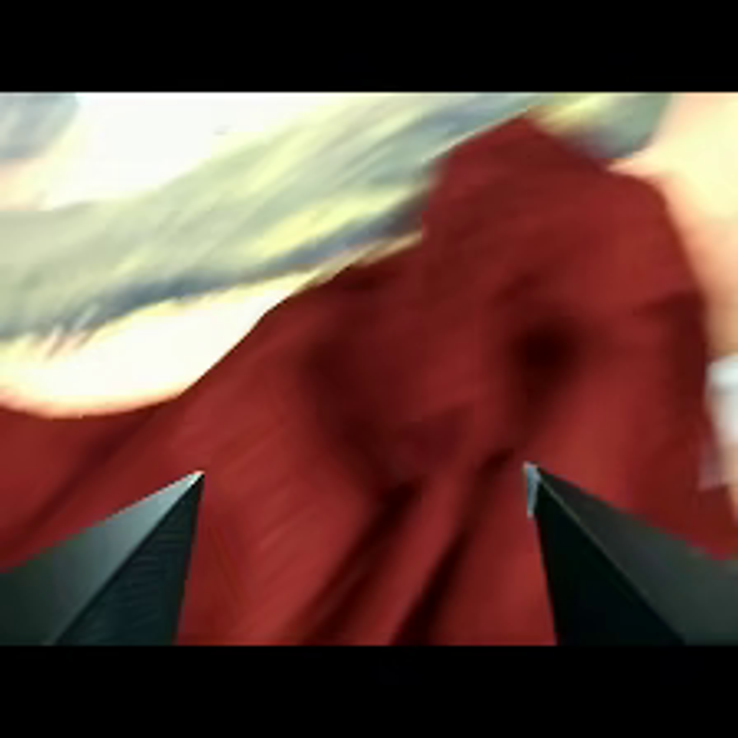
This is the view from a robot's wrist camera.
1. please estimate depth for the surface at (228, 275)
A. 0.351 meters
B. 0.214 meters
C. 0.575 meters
A
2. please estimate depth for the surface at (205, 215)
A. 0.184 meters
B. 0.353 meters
B
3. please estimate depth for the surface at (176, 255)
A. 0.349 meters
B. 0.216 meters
A
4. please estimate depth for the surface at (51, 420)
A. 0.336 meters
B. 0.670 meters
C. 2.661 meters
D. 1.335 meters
A
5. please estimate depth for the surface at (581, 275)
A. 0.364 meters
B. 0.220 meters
A
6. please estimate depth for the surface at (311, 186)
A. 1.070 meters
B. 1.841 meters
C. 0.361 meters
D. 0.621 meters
C
